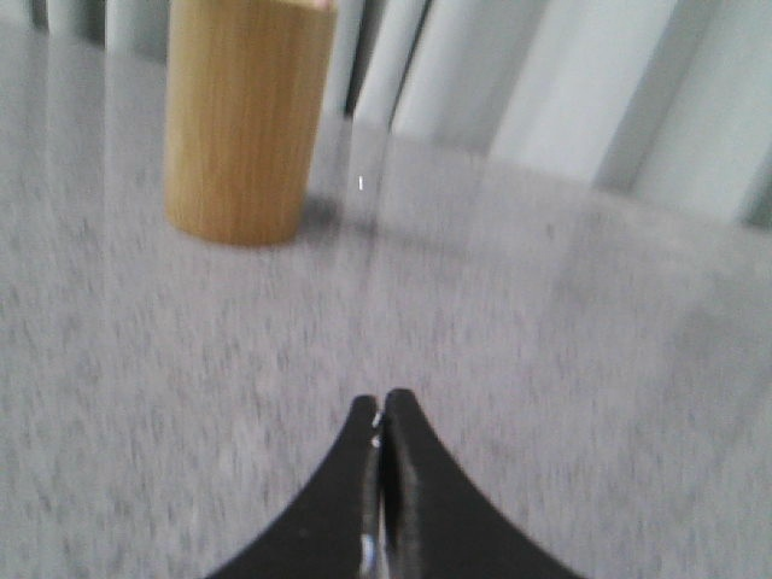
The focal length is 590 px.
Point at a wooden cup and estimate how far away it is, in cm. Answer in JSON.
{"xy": [247, 59], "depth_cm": 28.4}
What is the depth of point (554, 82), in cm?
64.6
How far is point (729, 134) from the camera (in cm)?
64.7
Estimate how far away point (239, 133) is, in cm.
29.9
